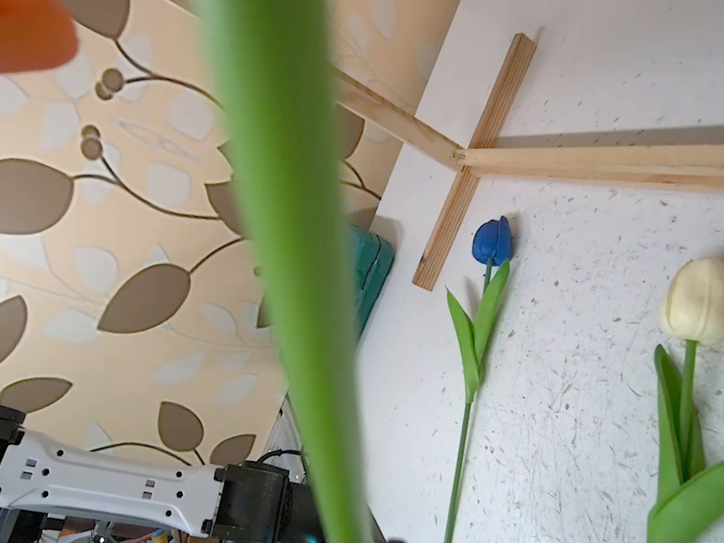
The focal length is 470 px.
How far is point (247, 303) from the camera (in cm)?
77.8
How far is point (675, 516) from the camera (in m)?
0.24
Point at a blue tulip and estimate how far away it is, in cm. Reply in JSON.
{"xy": [494, 244], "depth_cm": 41.9}
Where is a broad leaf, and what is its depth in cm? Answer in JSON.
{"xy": [456, 310], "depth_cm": 44.5}
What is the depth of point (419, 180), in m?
0.64
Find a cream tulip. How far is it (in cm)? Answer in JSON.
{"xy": [697, 313], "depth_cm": 24.4}
